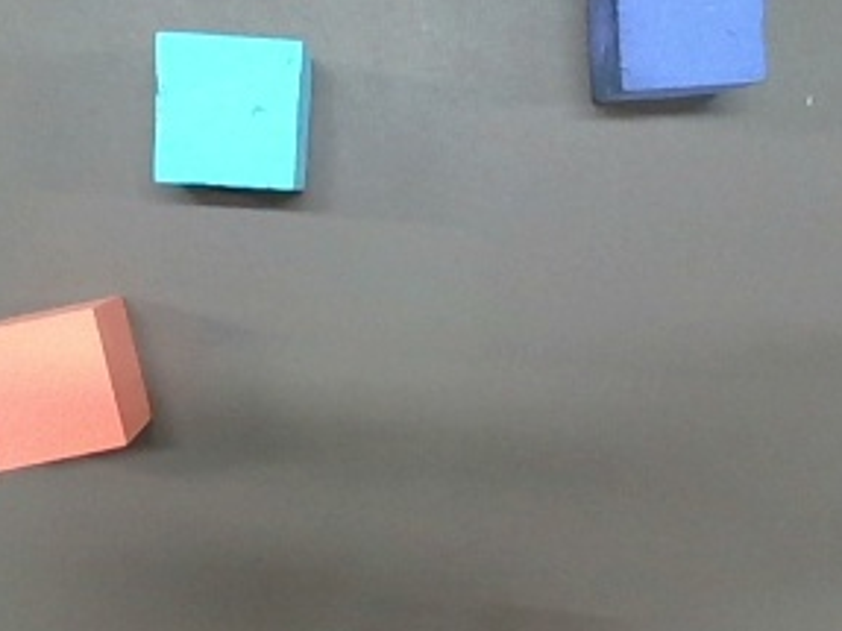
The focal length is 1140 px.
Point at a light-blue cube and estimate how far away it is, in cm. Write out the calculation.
Pixel: (233, 92)
Endpoints: (158, 110), (310, 114)
Size in the image = √((310 - 158)² + (114 - 110)²) = 152 px
Physical size ≈ 6.2 cm
Distance from the camera = focal length · physical size / size in the image = 1140 · 6.2 / 152 = 46.5 cm
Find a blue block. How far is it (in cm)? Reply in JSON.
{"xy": [676, 1], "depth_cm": 44.7}
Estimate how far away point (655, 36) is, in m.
0.45
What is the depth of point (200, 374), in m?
0.53
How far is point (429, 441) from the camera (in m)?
0.54
